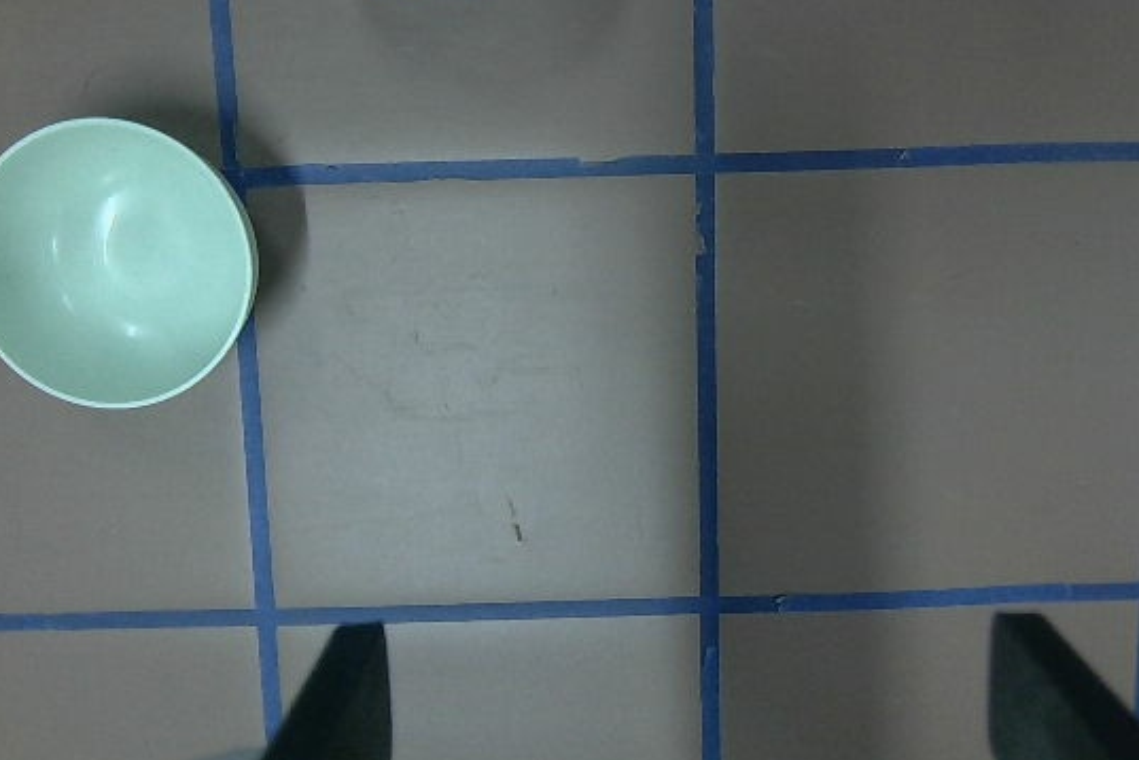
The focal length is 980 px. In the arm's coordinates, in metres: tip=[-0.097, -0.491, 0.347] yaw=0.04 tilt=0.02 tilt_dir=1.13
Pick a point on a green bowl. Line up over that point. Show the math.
Green bowl: pixel (107, 249)
Spot straight below the gripper: (628, 331)
Error right in the picture ≈ -0.267 m
Error up in the picture ≈ 0.051 m
Picture right, in the arm's axes = (cos(yaw), sin(yaw)) = (cos(0.04), sin(0.04)) = (0.999, 0.040)
Picture up, in the arm's axes = (-sin(yaw), cos(yaw)) = (-0.040, 0.999)
Move = error right * picture right + error up * picture up = -0.267 * (0.999, 0.040) + 0.051 * (-0.040, 0.999) = (-0.269, 0.040) m
Target = tip + move = (-0.097, -0.491) + (-0.269, 0.040) = (-0.366, -0.451) m
Distance to move = sqrt((-0.269)^2 + 0.040^2) = 0.272 m
Lined up before the move (within 0.02 m)? 0.272 >= 0.02, so no
